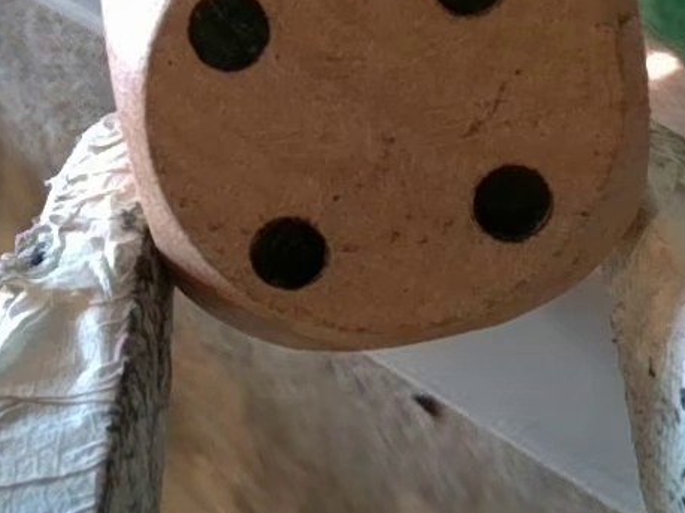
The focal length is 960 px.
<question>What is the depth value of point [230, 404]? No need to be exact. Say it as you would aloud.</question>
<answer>five hundred ninety-three millimetres</answer>
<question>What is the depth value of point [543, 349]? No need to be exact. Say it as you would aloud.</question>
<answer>three hundred ninety-eight millimetres</answer>
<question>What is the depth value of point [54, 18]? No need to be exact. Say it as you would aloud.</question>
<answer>five hundred six millimetres</answer>
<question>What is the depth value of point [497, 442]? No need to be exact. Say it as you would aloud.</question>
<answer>four hundred forty-eight millimetres</answer>
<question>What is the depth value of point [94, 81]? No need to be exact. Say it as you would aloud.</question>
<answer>five hundred thirteen millimetres</answer>
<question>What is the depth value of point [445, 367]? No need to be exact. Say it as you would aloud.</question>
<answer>four hundred forty-three millimetres</answer>
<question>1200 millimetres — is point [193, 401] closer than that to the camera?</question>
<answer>yes</answer>
